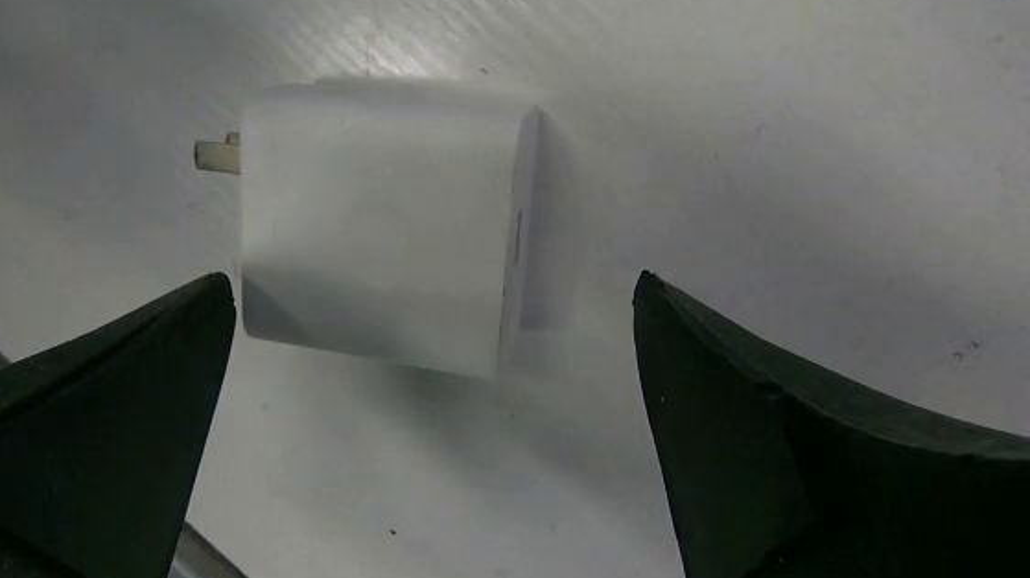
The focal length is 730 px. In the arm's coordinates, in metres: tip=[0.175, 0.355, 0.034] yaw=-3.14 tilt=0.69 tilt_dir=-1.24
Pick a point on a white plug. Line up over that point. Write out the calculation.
White plug: at (386, 229)
Going straight down, the gripper lands at: (428, 293)
Offset right in the picture ≈ -0.008 m
Offset up in the picture ≈ 0.014 m
Picture right, in the arm's axes = (cos(yaw), sin(yaw)) = (cos(-3.14), sin(-3.14)) = (-1.000, -0.002)
Picture up, in the arm's axes = (-sin(yaw), cos(yaw)) = (0.002, -1.000)
Move = offset right · picture right + offset up · picture up = -0.008 · (-1.000, -0.002) + 0.014 · (0.002, -1.000) = (0.008, -0.014) m
New position = tip + move = (0.175, 0.355) + (0.008, -0.014) = (0.183, 0.341) m
Length of the move = √(0.008² + (-0.014)²) = 0.016 m
Lined up already (within 0.02 m)? 0.016 < 0.02, so yes
